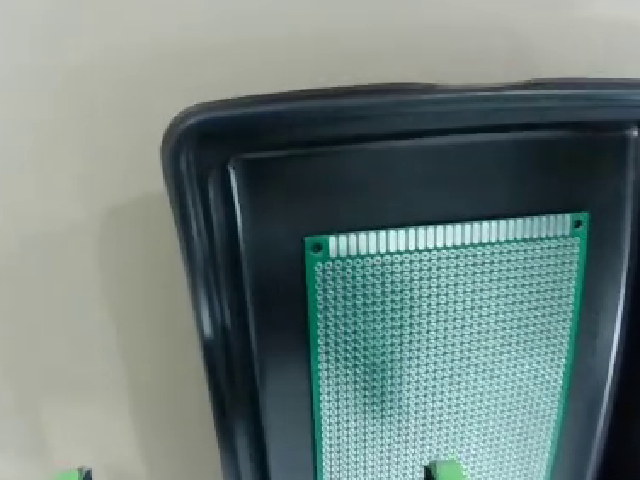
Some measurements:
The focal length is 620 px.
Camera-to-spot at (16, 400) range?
149 millimetres
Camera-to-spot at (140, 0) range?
128 millimetres
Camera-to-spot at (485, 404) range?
176 millimetres
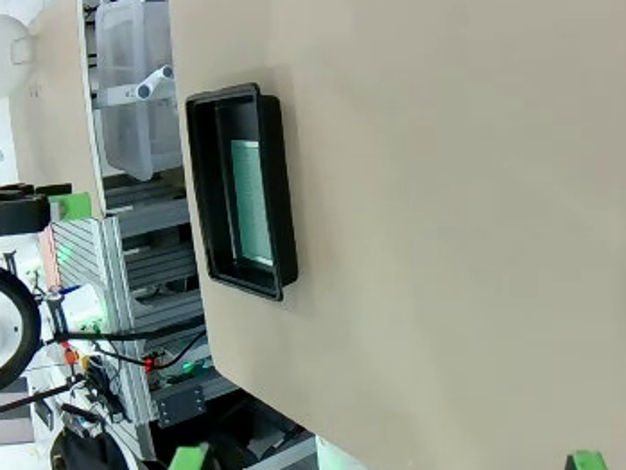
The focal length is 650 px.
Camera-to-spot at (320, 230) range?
540 millimetres
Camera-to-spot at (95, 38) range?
1927 millimetres
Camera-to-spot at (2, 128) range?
2800 millimetres
